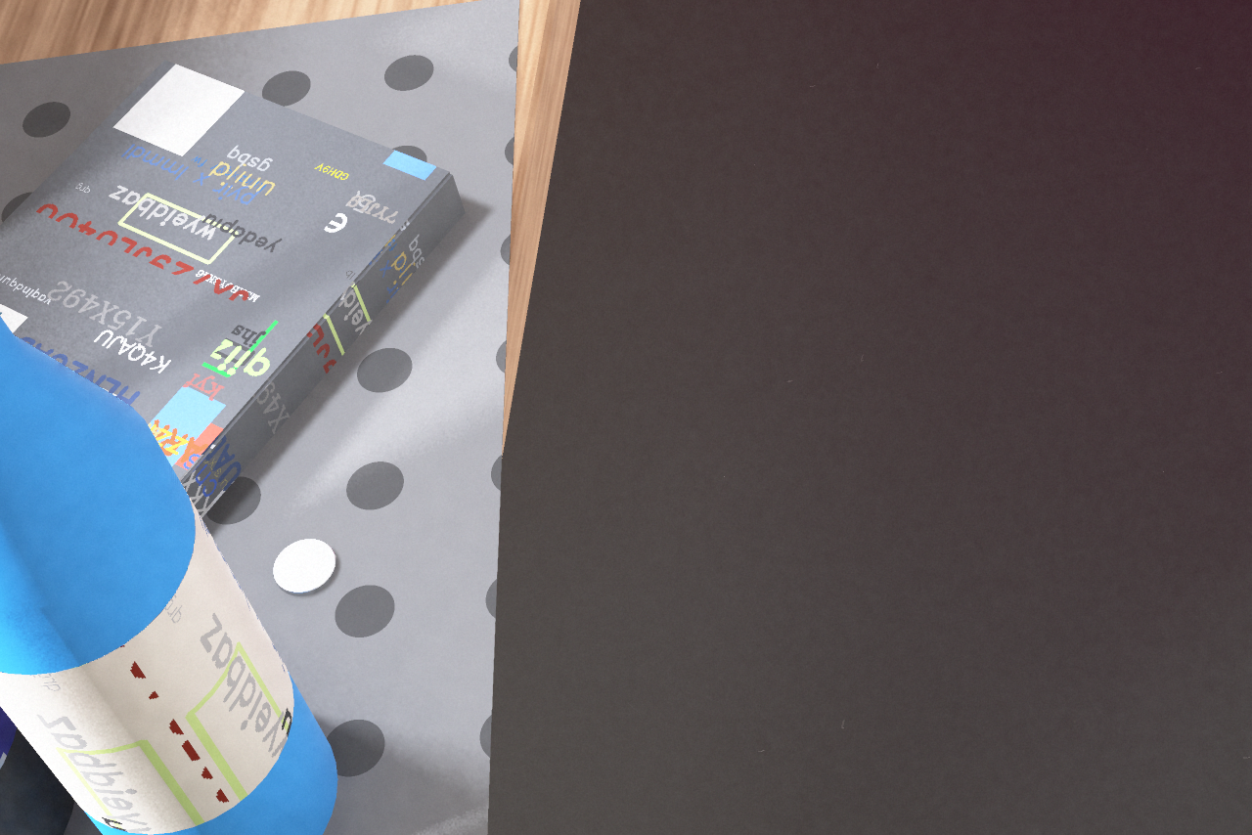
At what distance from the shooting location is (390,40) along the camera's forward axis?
0.739 meters

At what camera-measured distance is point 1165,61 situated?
1924mm

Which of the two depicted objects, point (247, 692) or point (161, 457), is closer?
point (161, 457)

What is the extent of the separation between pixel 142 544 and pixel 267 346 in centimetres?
19.2

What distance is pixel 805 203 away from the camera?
6.214 feet

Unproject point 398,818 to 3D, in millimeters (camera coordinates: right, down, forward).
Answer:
(-58, 103, 557)

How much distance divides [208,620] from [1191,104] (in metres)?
1.553

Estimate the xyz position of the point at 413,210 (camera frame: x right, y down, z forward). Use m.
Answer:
(-0.065, -0.063, 0.662)

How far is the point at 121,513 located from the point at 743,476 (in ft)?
4.257

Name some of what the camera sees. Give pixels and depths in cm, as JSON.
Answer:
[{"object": "book", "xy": [215, 261], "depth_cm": 66.3}]

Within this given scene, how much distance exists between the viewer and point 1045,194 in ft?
6.084

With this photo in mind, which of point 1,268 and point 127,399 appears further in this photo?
point 1,268

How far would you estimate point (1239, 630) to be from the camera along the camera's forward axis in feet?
5.158

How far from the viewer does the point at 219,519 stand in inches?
24.64

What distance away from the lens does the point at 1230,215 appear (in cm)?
180.6

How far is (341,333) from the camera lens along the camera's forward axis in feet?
2.138

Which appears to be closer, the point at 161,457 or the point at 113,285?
the point at 161,457

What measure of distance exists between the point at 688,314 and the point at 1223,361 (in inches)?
17.26
